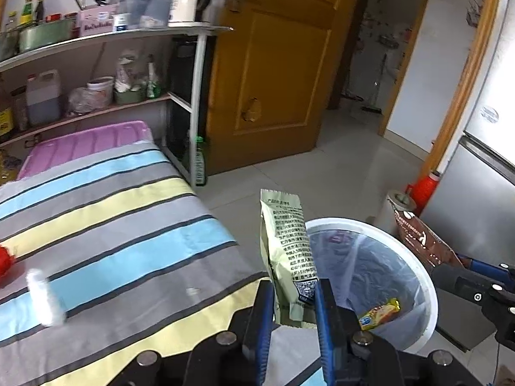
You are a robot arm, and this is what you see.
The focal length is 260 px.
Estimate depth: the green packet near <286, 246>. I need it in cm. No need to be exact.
approximately 14 cm
